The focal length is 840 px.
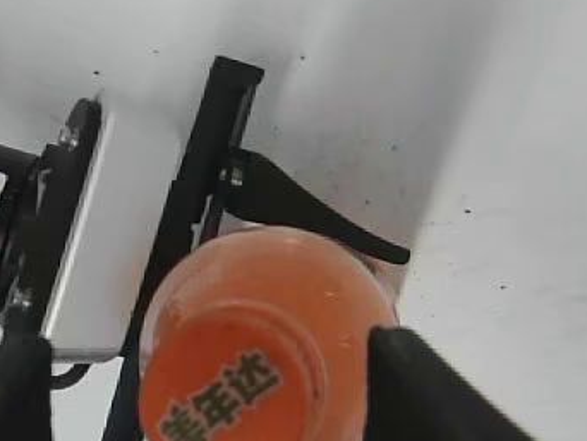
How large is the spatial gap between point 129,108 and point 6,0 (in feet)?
0.709

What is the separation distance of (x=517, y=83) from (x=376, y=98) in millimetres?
57

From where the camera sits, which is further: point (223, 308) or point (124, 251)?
point (124, 251)

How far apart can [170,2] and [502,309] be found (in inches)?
7.75

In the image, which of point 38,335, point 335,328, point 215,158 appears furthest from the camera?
point 215,158

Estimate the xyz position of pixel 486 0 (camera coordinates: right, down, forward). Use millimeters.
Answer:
(79, -91, 357)

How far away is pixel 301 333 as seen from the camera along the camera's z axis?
5.83 inches

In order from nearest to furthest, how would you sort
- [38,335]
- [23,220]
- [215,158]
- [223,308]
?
[223,308] < [38,335] < [23,220] < [215,158]

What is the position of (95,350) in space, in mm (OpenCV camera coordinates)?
(-51, 34, 213)

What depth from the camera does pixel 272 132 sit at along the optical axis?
14.65 inches

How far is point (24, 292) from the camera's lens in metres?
0.212

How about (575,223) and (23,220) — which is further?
(575,223)

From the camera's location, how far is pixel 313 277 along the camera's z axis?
17.7 cm

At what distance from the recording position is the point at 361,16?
36.5 centimetres

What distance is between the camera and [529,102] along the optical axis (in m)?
0.356

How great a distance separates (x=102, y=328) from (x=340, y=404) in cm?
7.8

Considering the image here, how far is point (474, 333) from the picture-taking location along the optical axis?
1.184ft

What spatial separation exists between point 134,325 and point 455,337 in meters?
0.175

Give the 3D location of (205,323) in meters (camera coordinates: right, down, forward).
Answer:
(-0.015, 0.017, 0.138)

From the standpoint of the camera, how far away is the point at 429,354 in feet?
0.362

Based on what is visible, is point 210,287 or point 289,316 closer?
point 289,316

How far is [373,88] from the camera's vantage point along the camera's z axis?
36.5 centimetres

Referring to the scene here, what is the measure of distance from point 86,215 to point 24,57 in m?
0.212
